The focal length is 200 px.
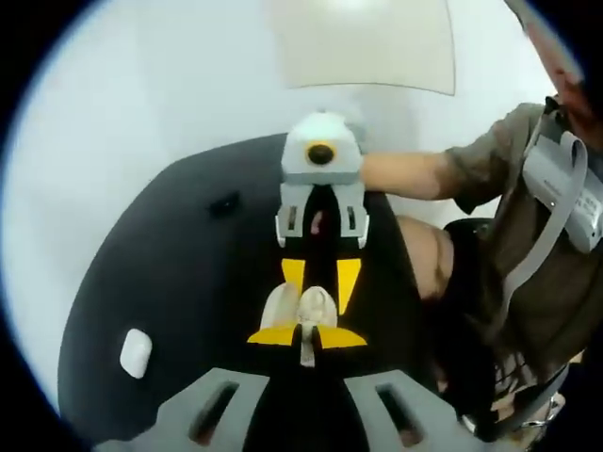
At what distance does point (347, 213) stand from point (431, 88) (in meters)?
0.65

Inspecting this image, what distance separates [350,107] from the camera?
0.54 m

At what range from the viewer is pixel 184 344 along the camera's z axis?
0.500ft

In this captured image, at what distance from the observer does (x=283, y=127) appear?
1.957ft

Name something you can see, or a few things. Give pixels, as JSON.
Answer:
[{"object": "earphone", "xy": [306, 353]}, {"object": "closed white case", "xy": [137, 353]}]

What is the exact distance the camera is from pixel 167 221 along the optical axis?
0.32 m

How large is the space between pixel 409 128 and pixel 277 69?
18.88 inches

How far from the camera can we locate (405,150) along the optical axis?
624 mm

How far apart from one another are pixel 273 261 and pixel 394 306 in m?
0.14

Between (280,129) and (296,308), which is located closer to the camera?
(296,308)

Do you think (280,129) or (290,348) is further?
(280,129)

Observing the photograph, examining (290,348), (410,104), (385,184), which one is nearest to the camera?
(290,348)

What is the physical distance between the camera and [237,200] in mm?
320

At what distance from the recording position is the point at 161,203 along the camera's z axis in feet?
1.23

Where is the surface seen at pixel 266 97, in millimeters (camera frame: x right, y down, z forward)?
(-135, -432, 520)

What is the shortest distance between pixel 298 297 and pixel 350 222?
83 mm

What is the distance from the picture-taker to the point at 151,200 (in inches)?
16.20

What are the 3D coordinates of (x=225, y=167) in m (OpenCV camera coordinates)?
(-0.204, -0.161, 0.442)
